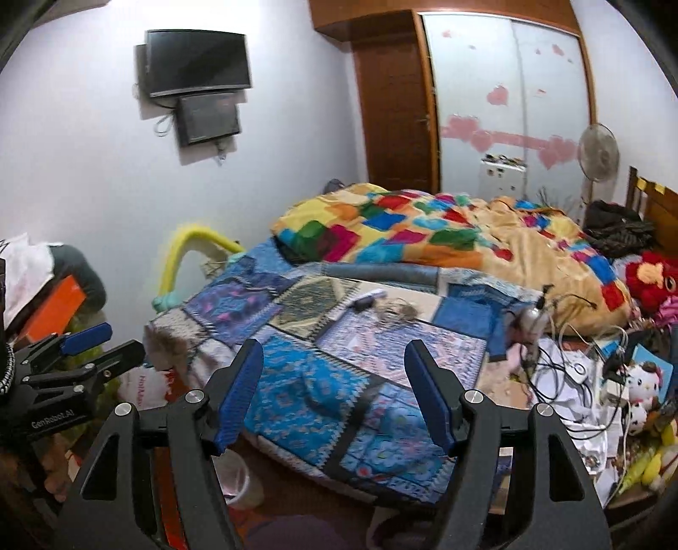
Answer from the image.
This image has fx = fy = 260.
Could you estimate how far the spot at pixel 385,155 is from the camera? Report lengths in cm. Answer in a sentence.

From the lens, the spot at pixel 385,155 is about 269.7 centimeters away.

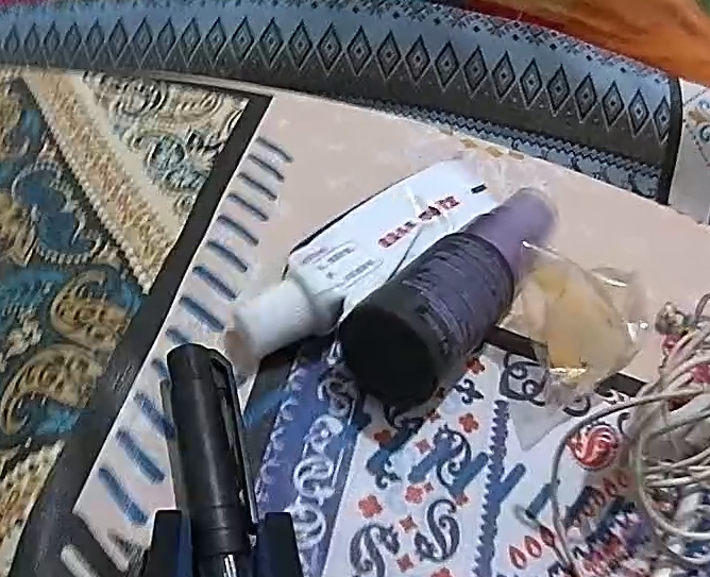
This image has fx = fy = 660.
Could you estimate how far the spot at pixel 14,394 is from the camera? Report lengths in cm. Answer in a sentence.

From the lens, the spot at pixel 14,394 is about 12.4 centimeters away.

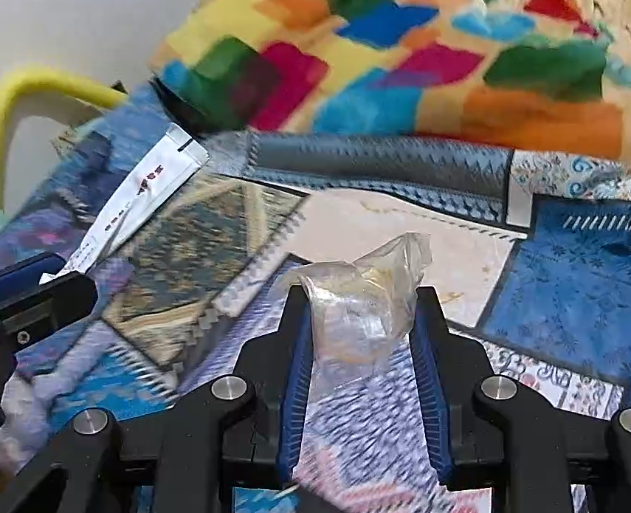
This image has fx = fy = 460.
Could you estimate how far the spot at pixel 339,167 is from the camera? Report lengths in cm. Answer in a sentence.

From the lens, the spot at pixel 339,167 is about 56.1 centimeters away.

